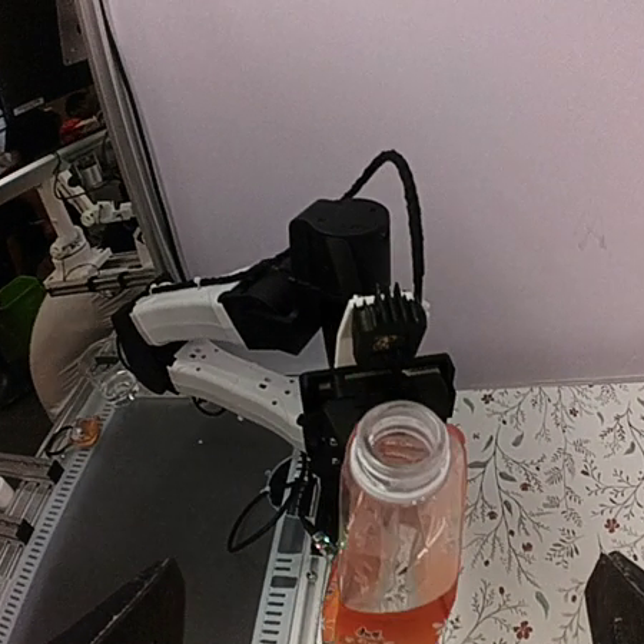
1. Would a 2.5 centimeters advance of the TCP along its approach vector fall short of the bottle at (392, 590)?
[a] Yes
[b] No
[a] Yes
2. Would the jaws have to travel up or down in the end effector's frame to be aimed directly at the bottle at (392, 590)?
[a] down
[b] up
[a] down
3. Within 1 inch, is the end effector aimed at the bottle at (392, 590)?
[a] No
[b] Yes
[a] No
